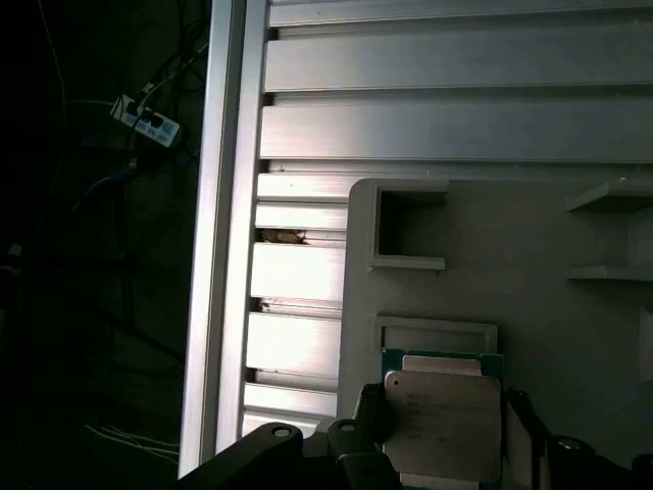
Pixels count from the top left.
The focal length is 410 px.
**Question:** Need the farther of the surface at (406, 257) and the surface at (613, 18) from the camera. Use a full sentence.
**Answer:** Of the surface at (406, 257) and the surface at (613, 18), the one with the larger depth is the surface at (613, 18).

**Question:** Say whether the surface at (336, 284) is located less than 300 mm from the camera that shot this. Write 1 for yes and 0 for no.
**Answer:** 1

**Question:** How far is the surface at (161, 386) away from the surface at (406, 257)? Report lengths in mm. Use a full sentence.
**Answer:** The surface at (161, 386) and the surface at (406, 257) sit about 1063 mm from each other.

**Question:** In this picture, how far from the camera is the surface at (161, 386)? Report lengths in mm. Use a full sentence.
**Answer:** The camera's distance to the surface at (161, 386) comes out to 1059 mm.

